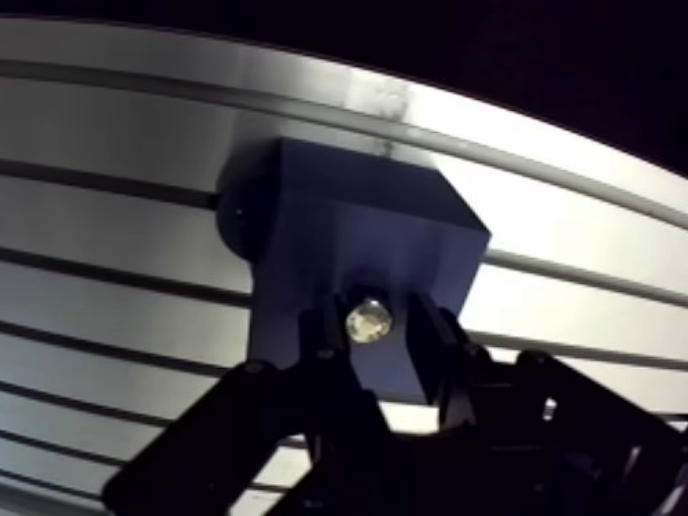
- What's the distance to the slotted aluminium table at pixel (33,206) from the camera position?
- roughly 0.226 metres
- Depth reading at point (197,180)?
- roughly 0.231 metres
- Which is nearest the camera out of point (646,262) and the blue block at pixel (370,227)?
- the blue block at pixel (370,227)
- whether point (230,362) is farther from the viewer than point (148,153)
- yep
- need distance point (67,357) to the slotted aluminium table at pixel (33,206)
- roughly 0.095 metres
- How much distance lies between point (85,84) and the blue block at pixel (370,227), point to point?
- roughly 0.142 metres
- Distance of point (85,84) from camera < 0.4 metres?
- yep
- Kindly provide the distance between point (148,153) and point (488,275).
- roughly 0.179 metres
